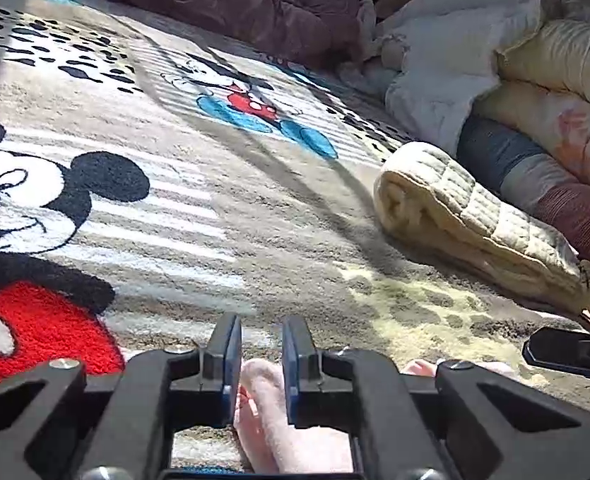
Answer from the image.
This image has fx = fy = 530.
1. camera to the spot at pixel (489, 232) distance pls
48.0 centimetres
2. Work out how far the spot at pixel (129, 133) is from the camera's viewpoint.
39.7 centimetres
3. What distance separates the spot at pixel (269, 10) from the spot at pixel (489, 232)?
96.2 centimetres
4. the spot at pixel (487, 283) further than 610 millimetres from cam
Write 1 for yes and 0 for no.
0
